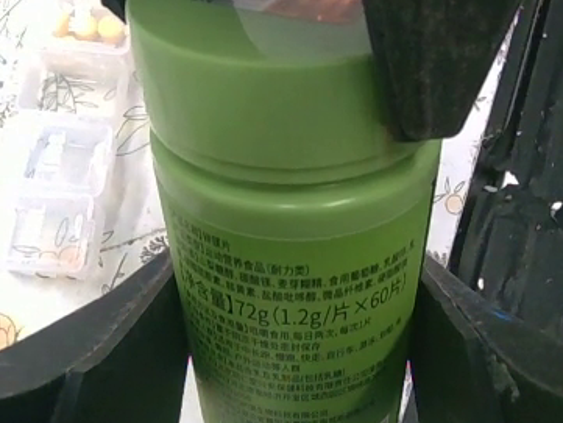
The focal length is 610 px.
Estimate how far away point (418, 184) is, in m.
0.09
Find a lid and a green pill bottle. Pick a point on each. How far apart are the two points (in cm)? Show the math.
Lid: at (250, 44), depth ≈ 7.7 cm
Green pill bottle: at (295, 206), depth ≈ 8.5 cm
Difference across the image ≈ 2.1 cm
Depth difference = 8.5 - 7.7 = 0.8 cm
Straight-line distance = √(difference across the image² + depth difference²) = √(2.1² + 0.8²) = 2.2 cm
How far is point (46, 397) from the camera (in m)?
0.07
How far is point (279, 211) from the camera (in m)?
0.09
